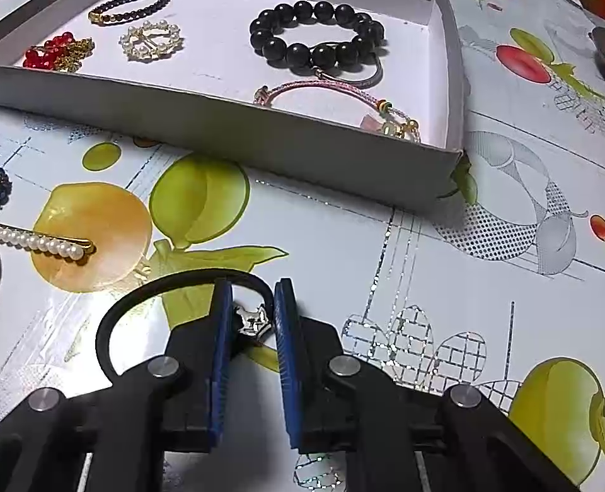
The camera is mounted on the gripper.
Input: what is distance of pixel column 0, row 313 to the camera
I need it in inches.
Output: Pixel column 0, row 313 sits about 4.5 inches away.
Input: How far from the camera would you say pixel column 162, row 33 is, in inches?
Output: 8.8 inches, roughly.
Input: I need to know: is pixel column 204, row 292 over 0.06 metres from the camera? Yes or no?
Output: yes
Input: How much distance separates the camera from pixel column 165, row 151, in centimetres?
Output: 16.7 centimetres, roughly.
